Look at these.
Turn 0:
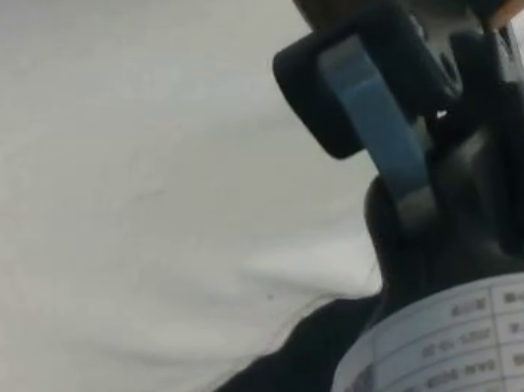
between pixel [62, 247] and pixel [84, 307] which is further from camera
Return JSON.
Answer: {"answer": "pixel [84, 307]"}
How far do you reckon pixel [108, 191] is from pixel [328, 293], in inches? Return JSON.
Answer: {"answer_in": 14.0}
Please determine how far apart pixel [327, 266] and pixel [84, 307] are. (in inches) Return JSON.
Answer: {"answer_in": 7.8}
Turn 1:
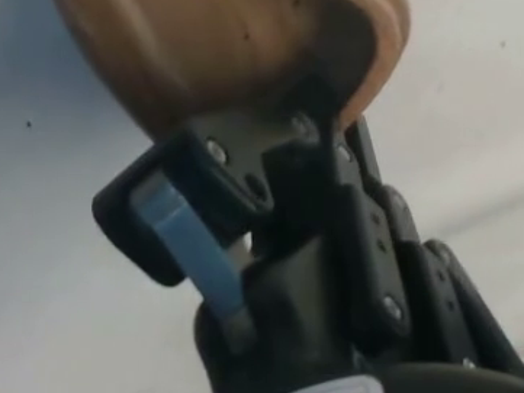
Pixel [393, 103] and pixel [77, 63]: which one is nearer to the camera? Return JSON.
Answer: {"answer": "pixel [77, 63]"}
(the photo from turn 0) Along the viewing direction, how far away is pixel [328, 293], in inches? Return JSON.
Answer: {"answer_in": 29.2}
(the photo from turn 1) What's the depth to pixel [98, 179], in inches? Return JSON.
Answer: {"answer_in": 12.5}
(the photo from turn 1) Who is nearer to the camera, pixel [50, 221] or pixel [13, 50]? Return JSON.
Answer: {"answer": "pixel [13, 50]"}
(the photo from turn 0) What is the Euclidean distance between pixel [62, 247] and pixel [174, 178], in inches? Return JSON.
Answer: {"answer_in": 2.7}
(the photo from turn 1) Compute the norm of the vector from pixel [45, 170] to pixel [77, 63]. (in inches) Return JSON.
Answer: {"answer_in": 1.8}
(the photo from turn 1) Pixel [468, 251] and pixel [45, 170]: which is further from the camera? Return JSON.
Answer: {"answer": "pixel [468, 251]"}
